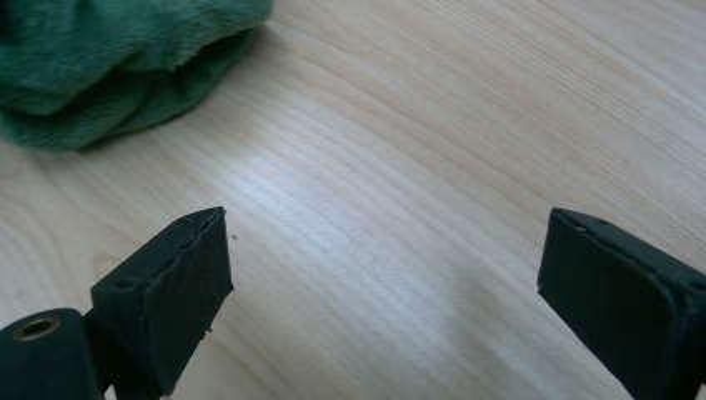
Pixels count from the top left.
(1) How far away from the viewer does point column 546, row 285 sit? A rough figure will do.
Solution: Roughly 0.09m from the viewpoint.
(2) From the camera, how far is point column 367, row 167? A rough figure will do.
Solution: It's 0.14m away.
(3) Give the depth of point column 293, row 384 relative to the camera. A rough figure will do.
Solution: Looks like 0.11m.
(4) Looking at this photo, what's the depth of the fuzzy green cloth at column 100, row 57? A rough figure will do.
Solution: Depth: 0.11m.
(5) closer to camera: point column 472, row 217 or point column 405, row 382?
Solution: Point column 405, row 382 is closer to the camera.
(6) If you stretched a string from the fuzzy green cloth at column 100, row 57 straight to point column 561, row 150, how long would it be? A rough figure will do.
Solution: Roughly 0.17m in a straight line.
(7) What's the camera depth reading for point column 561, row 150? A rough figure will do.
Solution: Its depth is about 0.15m.
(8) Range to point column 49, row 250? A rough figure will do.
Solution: 0.13m, roughly.
